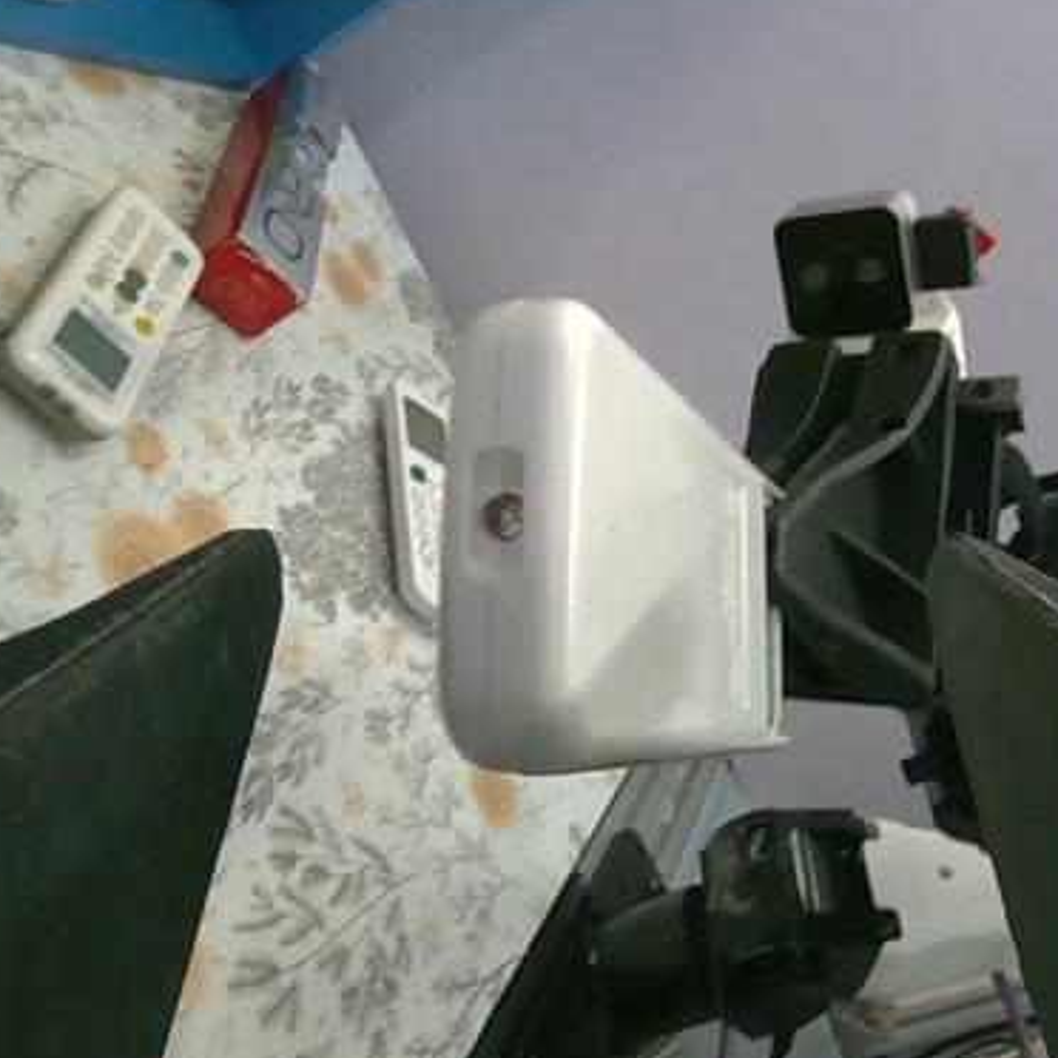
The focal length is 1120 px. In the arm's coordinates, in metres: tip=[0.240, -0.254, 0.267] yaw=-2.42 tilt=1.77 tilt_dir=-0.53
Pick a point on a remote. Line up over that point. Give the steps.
Remote: pixel (78, 359)
Where the gripper would land: (604, 563)
Offset right in the picture: about -0.033 m
Offset up in the picture: about 0.242 m
Picture right, in the arm's axes = (cos(yaw), sin(yaw)) = (cos(-2.42), sin(-2.42)) = (-0.751, -0.661)
Picture up, in the arm's axes = (-sin(yaw), cos(yaw)) = (0.661, -0.751)
Move = offset right * picture right + offset up * picture up = -0.033 * (-0.751, -0.661) + 0.242 * (0.661, -0.751) = (0.185, -0.160) m
Goal = tip + move = (0.240, -0.254) + (0.185, -0.160) = (0.425, -0.414) m
Distance to move = sqrt(0.185^2 + (-0.160)^2) = 0.245 m
Lined up before moving (within 0.02 m)? 0.245 >= 0.02, so no
